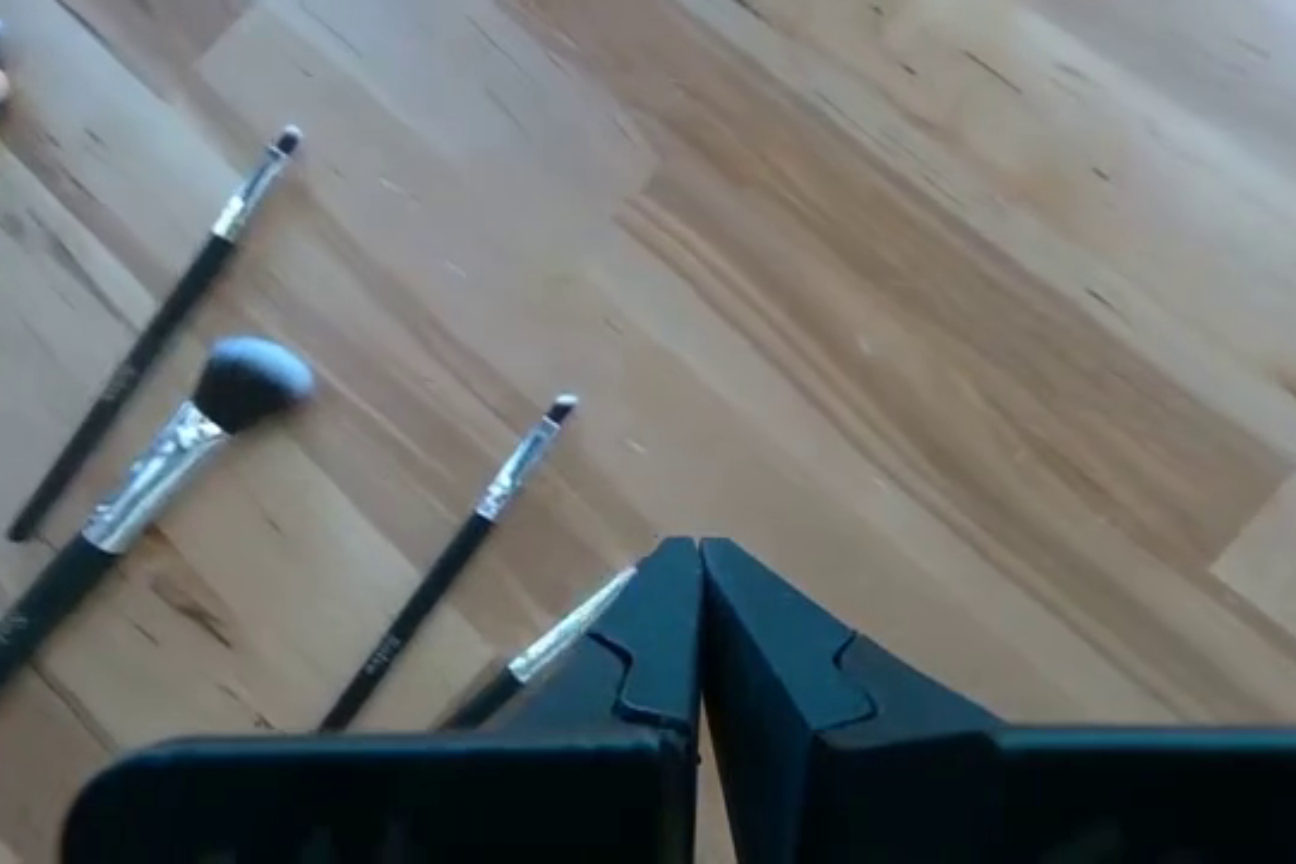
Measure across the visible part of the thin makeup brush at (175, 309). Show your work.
True size ≈ 14.2 cm
Edges: (19, 542), (296, 130)
Size in pixels = √((296 − 19)² + (542 − 130)²) = 496 px
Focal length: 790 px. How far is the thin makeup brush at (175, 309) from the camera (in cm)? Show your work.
Depth = focal length × true size ÷ size in pixels = 790 × 14.2 ÷ 496 = 22.6 cm
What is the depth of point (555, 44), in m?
0.223
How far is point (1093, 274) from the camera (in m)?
0.195
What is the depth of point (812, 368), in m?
0.200
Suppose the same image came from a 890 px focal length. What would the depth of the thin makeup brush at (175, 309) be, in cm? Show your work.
Depth = focal length × true size ÷ size in pixels = 890 × 14.2 ÷ 496 = 25.5 cm
